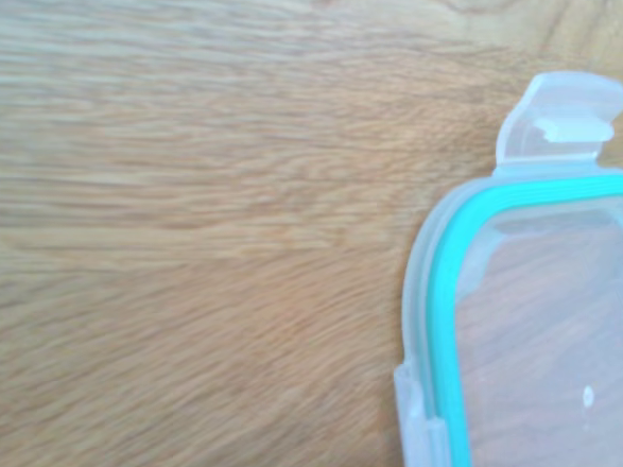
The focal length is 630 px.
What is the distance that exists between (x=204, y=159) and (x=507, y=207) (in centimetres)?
8.2

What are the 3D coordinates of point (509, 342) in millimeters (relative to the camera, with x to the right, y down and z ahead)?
(54, 30, 175)

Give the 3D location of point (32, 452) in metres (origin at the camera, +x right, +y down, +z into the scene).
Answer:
(-0.043, 0.034, 0.100)

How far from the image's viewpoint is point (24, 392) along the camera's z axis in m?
0.100

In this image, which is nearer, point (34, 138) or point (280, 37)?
point (34, 138)

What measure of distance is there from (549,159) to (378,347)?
83 mm

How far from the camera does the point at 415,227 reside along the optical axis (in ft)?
0.509

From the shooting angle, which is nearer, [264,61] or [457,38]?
[264,61]

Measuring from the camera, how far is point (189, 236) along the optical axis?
0.119 m

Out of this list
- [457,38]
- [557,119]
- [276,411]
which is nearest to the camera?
[276,411]

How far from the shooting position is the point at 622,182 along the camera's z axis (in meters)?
0.199

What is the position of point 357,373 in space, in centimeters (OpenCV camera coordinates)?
(1.0, 3.1, 14.1)

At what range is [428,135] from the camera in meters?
0.160

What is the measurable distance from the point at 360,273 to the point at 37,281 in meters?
0.068

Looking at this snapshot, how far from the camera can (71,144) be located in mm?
107

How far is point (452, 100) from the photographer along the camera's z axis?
16.7 centimetres

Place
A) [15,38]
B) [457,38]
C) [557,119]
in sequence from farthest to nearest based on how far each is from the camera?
[557,119], [457,38], [15,38]

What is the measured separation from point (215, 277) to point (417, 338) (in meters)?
0.053

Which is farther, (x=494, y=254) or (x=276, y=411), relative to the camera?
(x=494, y=254)

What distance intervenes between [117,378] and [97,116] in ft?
0.147

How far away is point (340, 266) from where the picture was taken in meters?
0.140

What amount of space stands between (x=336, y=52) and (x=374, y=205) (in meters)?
0.036

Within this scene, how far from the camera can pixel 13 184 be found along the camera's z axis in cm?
10.1
